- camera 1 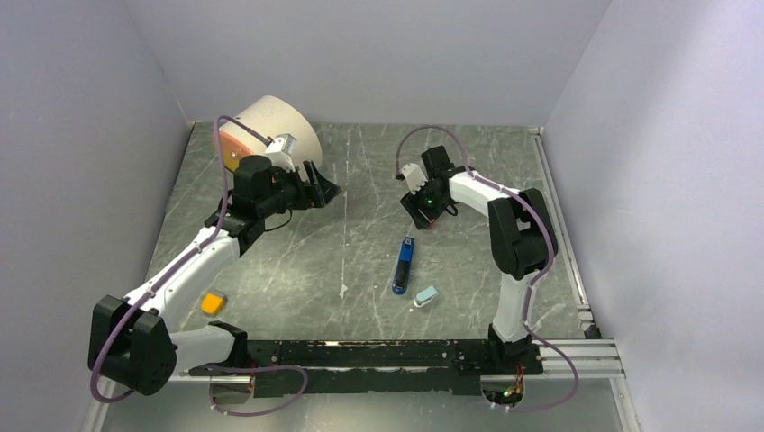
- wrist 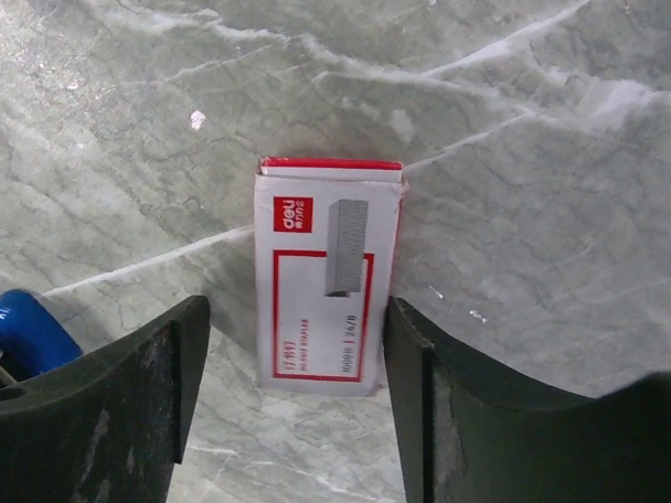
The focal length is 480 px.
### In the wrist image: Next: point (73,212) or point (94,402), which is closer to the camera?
Point (94,402) is closer to the camera.

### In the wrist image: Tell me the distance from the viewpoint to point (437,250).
Maybe 5.7 inches.

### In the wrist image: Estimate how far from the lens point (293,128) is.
Approximately 5.0 inches.

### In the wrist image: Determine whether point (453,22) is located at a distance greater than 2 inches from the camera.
yes

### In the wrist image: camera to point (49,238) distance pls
Estimated at 5.5 inches.

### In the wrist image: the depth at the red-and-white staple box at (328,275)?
Estimated at 5.2 inches.

